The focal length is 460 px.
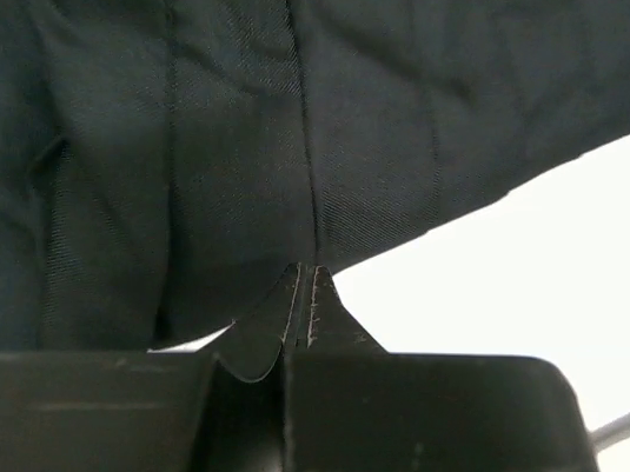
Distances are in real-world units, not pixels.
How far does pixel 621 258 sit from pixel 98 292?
0.314 m

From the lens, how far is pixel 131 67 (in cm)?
15.5

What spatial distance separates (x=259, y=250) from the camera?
182mm

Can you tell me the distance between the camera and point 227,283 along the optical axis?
18.5 cm

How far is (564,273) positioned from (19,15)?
305mm

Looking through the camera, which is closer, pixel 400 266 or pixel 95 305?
pixel 95 305

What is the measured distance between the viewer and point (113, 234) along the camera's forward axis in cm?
16.4

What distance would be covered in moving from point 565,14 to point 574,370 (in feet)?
0.812

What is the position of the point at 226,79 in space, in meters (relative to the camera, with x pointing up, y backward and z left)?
(0.056, -0.166, 0.032)

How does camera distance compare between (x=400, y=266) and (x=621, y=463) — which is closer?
(x=400, y=266)

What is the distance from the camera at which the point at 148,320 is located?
0.176 m

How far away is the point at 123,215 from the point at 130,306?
0.034m

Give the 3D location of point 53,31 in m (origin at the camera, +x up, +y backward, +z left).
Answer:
(0.066, -0.147, 0.084)

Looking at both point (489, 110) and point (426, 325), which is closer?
point (489, 110)

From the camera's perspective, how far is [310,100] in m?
0.175

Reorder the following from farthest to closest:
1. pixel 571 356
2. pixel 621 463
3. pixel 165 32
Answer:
pixel 621 463 → pixel 571 356 → pixel 165 32

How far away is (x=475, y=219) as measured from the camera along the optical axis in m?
0.247

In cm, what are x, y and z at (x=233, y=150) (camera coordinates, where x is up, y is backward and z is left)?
(3.2, -17.1, 3.0)

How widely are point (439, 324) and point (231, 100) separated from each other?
0.573ft

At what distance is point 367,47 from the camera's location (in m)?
0.177

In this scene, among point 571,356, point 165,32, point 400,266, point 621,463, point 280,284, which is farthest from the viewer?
point 621,463

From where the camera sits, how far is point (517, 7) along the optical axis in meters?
0.190
